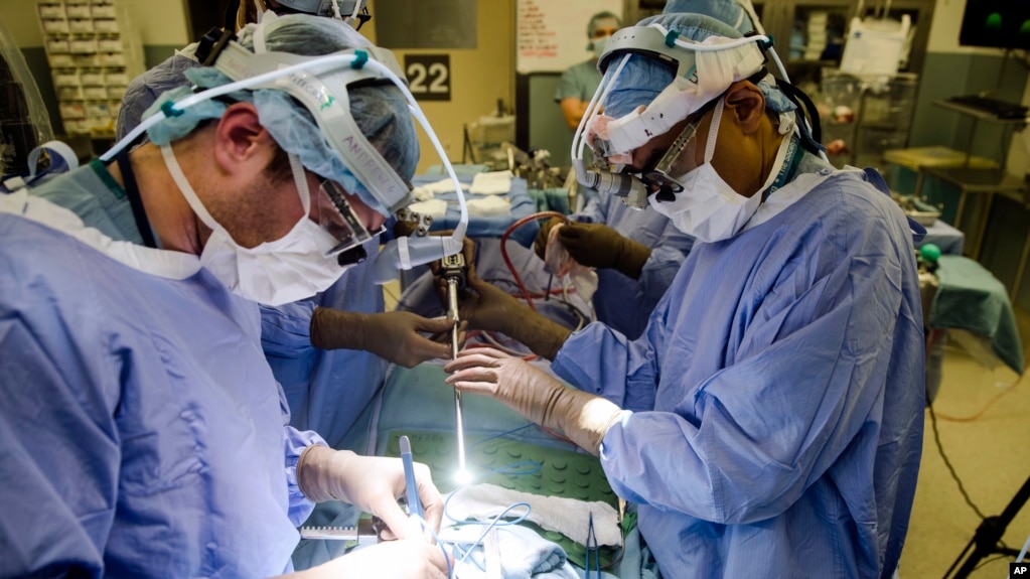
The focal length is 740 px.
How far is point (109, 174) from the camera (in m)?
0.59
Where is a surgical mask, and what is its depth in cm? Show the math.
Pixel: (268, 259)
Edges: (161, 151), (331, 283)
Size in the image = sqrt((331 - 161)^2 + (283 - 151)^2) = 215 px
Actual size ≈ 19.1 cm
Depth = focal length * actual size / size in the image = 740 * 19.1 / 215 = 65.7 cm
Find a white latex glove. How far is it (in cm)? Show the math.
Pixel: (535, 396)
Edges: (454, 358), (607, 429)
Size in the image = sqrt((607 - 454)^2 + (429 - 358)^2) = 169 px
Actual size ≈ 21.1 cm
Depth = focal length * actual size / size in the image = 740 * 21.1 / 169 = 92.4 cm
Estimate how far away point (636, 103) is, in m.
0.80
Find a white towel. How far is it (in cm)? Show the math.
Pixel: (540, 513)
Edges: (453, 497), (620, 529)
Size in the image = sqrt((620 - 453)^2 + (529 - 497)^2) = 170 px
Actual size ≈ 20.7 cm
Depth = focal length * actual size / size in the image = 740 * 20.7 / 170 = 90.1 cm
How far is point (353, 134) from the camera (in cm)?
60.5
